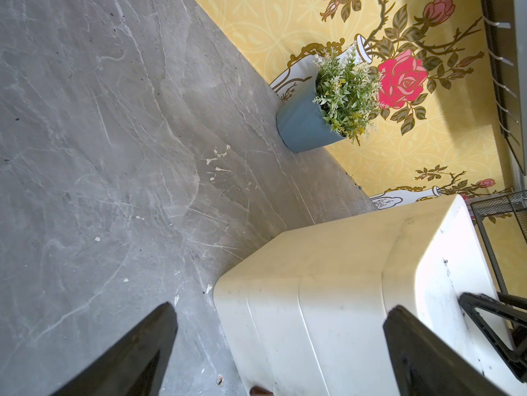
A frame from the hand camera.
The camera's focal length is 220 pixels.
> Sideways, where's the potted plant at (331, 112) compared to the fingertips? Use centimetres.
Right 9.6 cm
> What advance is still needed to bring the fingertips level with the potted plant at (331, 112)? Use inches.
13.6 in
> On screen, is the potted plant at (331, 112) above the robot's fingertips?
Yes
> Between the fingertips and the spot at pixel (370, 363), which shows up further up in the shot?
The fingertips
